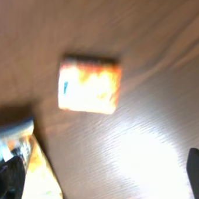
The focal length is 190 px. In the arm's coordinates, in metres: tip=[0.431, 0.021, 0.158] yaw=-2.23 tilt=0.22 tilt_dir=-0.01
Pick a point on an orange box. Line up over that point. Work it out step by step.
Orange box: at (89, 83)
Spot straight below the gripper: (118, 95)
Error right in the image ≈ -0.032 m
Error up in the image ≈ 0.020 m
Image right, in the arm's axes = (cos(yaw), sin(yaw)) = (cos(-2.23), sin(-2.23)) = (-0.612, -0.790)
Image up, in the arm's axes = (-sin(yaw), cos(yaw)) = (0.790, -0.612)
Move = error right * image right + error up * image up = -0.032 * (-0.612, -0.790) + 0.020 * (0.790, -0.612) = (0.035, 0.013) m
Target = tip + move = (0.431, 0.021) + (0.035, 0.013) = (0.466, 0.034) m
Length of the move = sqrt(0.035^2 + 0.013^2) = 0.037 m
Lined up before the move (within 0.02 m)? 0.037 >= 0.02, so no
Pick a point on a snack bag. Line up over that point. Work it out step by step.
Snack bag: at (3, 153)
Spot straight below the gripper: (118, 95)
Error right in the image ≈ -0.139 m
Error up in the image ≈ -0.067 m
Image right, in the arm's axes = (cos(yaw), sin(yaw)) = (cos(-2.23), sin(-2.23)) = (-0.612, -0.790)
Image up, in the arm's axes = (-sin(yaw), cos(yaw)) = (0.790, -0.612)
Move = error right * image right + error up * image up = -0.139 * (-0.612, -0.790) + (-0.067) * (0.790, -0.612) = (0.032, 0.151) m
Target = tip + move = (0.431, 0.021) + (0.032, 0.151) = (0.463, 0.172) m
Length of the move = sqrt(0.032^2 + 0.151^2) = 0.154 m
Lined up before the move (within 0.02 m)? 0.154 >= 0.02, so no
